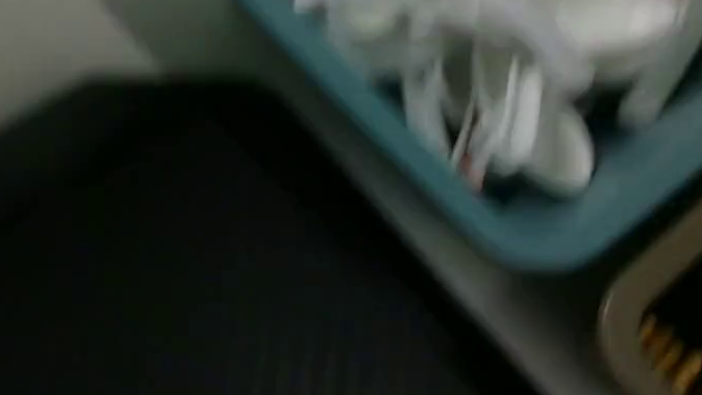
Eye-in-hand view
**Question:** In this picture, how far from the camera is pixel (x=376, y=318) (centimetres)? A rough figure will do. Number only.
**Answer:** 39

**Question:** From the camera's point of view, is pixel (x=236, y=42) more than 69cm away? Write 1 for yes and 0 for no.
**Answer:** 0

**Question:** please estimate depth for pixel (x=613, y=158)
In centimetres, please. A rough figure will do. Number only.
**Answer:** 35

